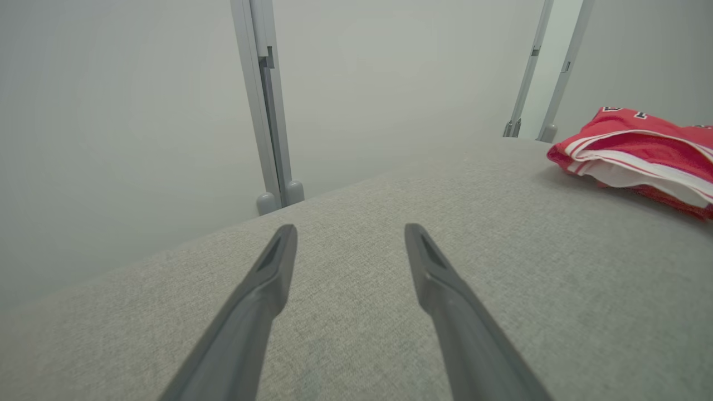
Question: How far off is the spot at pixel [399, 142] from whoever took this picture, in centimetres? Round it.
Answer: 77 centimetres

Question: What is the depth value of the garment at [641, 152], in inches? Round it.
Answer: 11 inches

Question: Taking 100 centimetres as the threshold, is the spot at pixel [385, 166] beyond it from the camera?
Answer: no

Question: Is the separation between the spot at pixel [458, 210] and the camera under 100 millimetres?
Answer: no

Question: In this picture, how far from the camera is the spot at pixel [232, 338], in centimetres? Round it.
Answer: 6 centimetres

